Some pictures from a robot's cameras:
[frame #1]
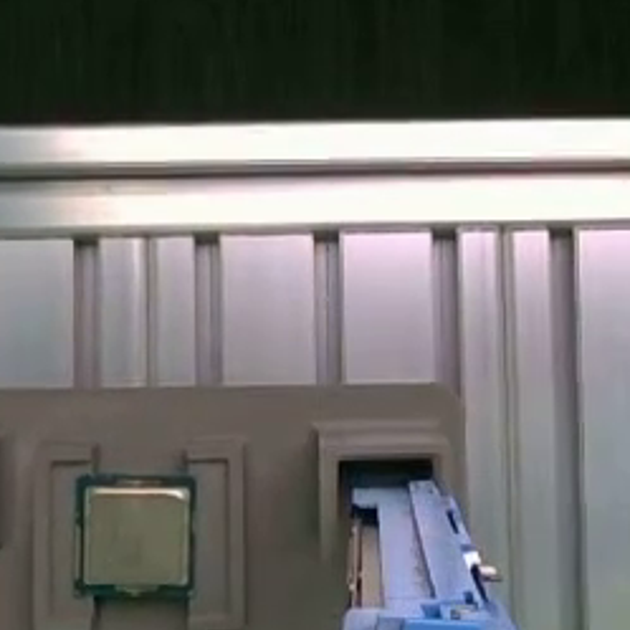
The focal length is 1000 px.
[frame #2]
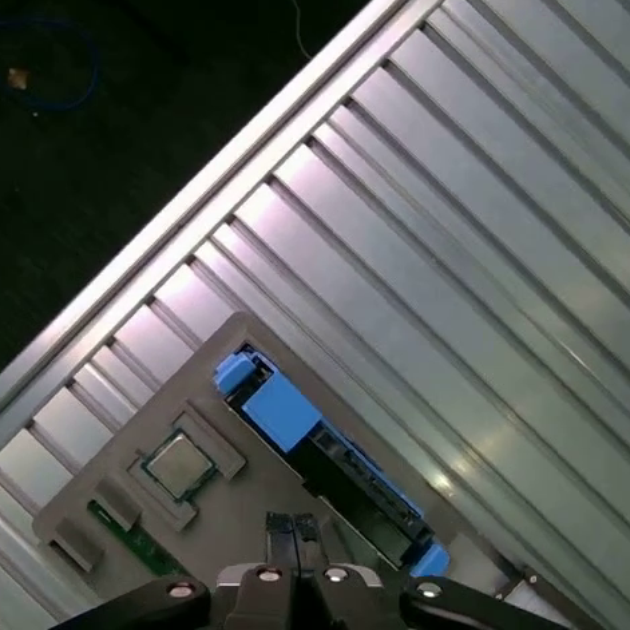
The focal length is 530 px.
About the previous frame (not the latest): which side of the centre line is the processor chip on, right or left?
left

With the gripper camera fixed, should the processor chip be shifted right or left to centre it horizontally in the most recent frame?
right

